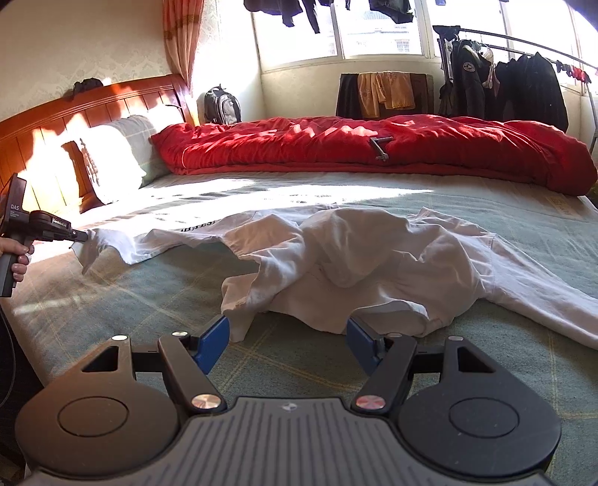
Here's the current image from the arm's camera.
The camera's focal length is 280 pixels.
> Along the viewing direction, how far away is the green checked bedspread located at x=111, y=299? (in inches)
14.9 inches or so.
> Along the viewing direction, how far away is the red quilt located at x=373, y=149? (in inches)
30.2 inches or so.
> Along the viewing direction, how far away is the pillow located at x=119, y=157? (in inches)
39.5 inches or so.
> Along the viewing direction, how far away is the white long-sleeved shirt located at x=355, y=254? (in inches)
11.4 inches or so.
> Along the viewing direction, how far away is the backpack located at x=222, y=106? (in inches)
67.8 inches or so.
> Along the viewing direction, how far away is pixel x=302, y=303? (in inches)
11.4 inches or so.
